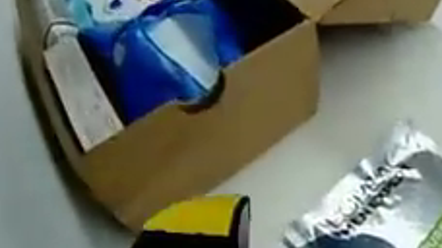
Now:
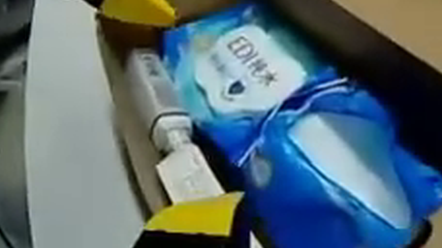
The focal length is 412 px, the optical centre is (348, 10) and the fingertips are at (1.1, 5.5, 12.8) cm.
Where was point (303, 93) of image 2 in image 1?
[163, 2]
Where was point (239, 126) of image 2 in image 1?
[111, 28]
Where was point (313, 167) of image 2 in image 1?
[156, 48]
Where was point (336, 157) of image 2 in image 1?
[178, 45]
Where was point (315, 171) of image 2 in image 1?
[157, 51]
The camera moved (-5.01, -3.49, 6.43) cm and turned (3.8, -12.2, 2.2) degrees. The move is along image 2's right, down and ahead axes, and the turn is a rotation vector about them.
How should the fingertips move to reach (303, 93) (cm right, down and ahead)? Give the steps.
Same point in image 1: (163, 2)
Lens distortion: significant, but it mostly cancels in the depth
Without the rotation = (163, 2) rotated by (-3.8, 12.2, -2.2) degrees = (261, 34)
Disparity in y = 34 - 93 = -59 px
Pixels from centre = 34 - 10 = 24 px
Depth = (focal length * move down - pixels from centre * move ahead) / disparity = (412 * (-3.49) - 24 * 6.43) / (-59) = (-1437.88 - 154.32) / (-59) = -1592.2 / (-59) = 27.0 cm
Right of the camera = (x - centre x) * depth / focal length = (303 - 348) * 27.0 / 412 = -2.9 cm
Down from the camera = (y - centre y) * depth / focal length = (93 - 10) * 27.0 / 412 = 5.4 cm
From the fingertips = (right, down, depth) - fingertips = (-2.9, 5.4, 27.0) - (1.1, 5.5, 12.8) = (-4.0, -0.1, 14.2) cm
Between the fingers? no
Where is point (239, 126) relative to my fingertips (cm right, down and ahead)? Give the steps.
Same point in image 1: (111, 28)
Lens distortion: significant, but it mostly cancels in the depth
Without the rotation = (111, 28) rotated by (-3.8, 12.2, -2.2) degrees = (217, 59)
Disparity in y = 59 - 126 = -67 px
Pixels from centre = 59 - 10 = 49 px
Depth = (focal length * move down - pixels from centre * move ahead) / disparity = (412 * (-3.49) - 49 * 6.43) / (-67) = (-1437.88 - 315.07) / (-67) = -1752.95 / (-67) = 26.2 cm
Right of the camera ~ -7.3 cm
Down from the camera ~ 7.9 cm
From the fingertips = (right, down, depth) - fingertips = (-7.3, 7.9, 26.2) - (1.1, 5.5, 12.8) = (-8.4, 2.4, 13.4) cm
Between the fingers? no
